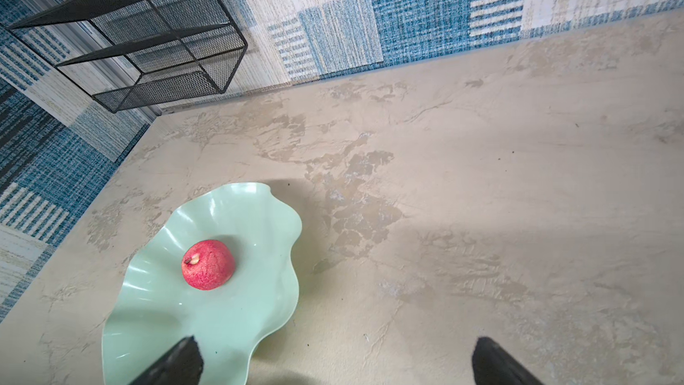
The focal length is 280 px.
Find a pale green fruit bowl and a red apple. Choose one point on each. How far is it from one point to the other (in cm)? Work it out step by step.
Pale green fruit bowl: pixel (162, 310), depth ≈ 32.9 cm
Red apple: pixel (206, 264), depth ≈ 31.6 cm
Gap across the image ≈ 7.9 cm
Depth gap = 32.9 - 31.6 = 1.3 cm
Distance = √(gap across the image² + depth gap²) = √(7.9² + 1.3²) = 8.0 cm
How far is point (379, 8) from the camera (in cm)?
44.7
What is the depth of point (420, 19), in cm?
44.5
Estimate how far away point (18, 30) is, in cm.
54.5
